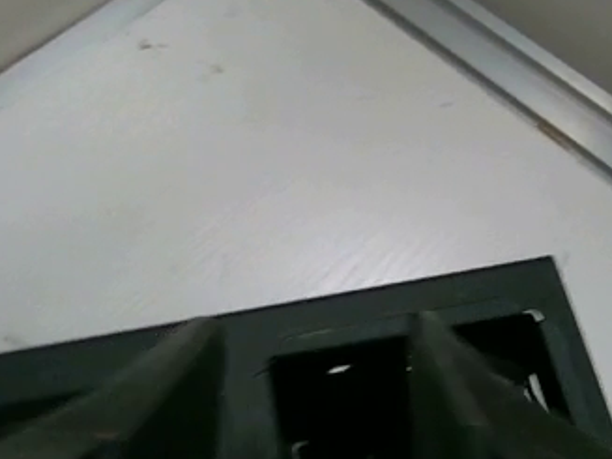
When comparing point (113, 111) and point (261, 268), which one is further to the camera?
point (113, 111)

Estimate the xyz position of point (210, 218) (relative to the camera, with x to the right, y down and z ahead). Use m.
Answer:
(-0.046, -0.005, 0.364)

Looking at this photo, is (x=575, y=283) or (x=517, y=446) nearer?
(x=517, y=446)

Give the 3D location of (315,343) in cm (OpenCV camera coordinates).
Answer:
(0.3, 3.0, 19.6)

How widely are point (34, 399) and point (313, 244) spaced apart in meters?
0.182

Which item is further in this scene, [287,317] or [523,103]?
[523,103]

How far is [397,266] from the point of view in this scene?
34.8cm

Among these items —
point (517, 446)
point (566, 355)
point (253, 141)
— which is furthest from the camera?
point (253, 141)

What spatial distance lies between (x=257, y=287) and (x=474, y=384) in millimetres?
249

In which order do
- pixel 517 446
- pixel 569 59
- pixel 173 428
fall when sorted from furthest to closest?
1. pixel 569 59
2. pixel 173 428
3. pixel 517 446

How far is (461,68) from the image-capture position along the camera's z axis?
41.9 cm

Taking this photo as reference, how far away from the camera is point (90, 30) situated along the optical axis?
0.433m

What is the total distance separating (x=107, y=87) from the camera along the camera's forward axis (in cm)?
40.5

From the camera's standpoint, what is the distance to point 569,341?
194 mm

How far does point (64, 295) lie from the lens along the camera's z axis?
1.141ft

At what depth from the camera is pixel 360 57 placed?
407 mm

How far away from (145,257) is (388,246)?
11.6 centimetres

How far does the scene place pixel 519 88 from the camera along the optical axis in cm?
40.7

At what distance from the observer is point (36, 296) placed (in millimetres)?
348

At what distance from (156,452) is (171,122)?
1.004 feet

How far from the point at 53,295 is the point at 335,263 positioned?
0.132 meters

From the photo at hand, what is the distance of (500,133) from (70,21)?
10.30 inches

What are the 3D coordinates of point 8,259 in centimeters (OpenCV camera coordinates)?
(-14.1, 1.4, 35.8)
